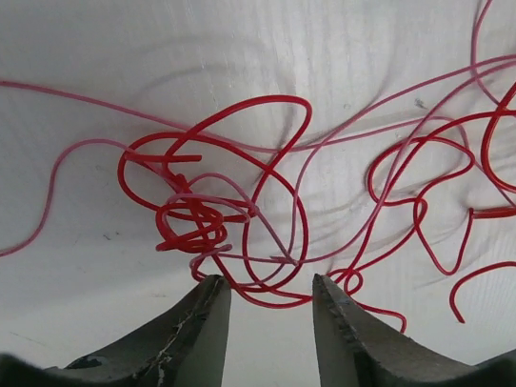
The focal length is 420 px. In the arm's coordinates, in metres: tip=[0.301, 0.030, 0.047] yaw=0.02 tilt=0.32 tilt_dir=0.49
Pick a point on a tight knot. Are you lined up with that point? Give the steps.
Tight knot: pixel (193, 217)
Going straight down, the gripper lands at: (253, 233)
Gap right in the image: about -0.022 m
Gap up in the image: about 0.016 m
Image right, in the arm's axes = (cos(yaw), sin(yaw)) = (cos(0.02), sin(0.02)) = (1.000, 0.020)
Image up, in the arm's axes = (-sin(yaw), cos(yaw)) = (-0.020, 1.000)
Move = gap right * image right + gap up * image up = -0.022 * (1.000, 0.020) + 0.016 * (-0.020, 1.000) = (-0.022, 0.016) m
New position = tip + move = (0.301, 0.030) + (-0.022, 0.016) = (0.279, 0.046) m
Distance to move = sqrt((-0.022)^2 + 0.016^2) = 0.027 m
Lined up (within 0.02 m)? 0.027 >= 0.02, so no
